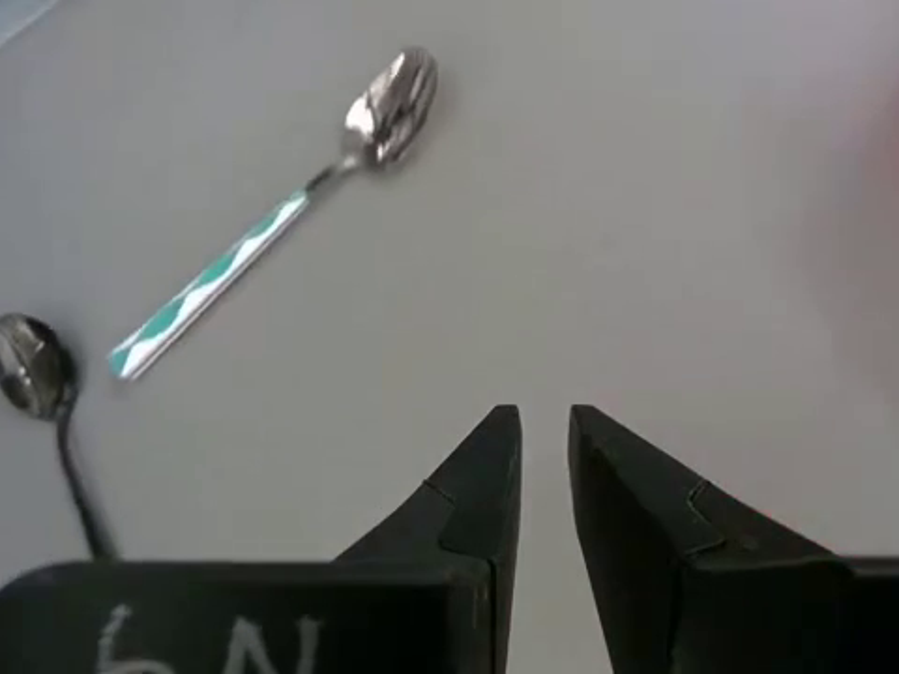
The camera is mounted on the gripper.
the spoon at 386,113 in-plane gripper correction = 0.060 meters to the left / 0.052 meters up
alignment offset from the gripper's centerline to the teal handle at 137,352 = 0.180 meters to the left / 0.053 meters down
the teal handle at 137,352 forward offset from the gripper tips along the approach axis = 0.165 meters
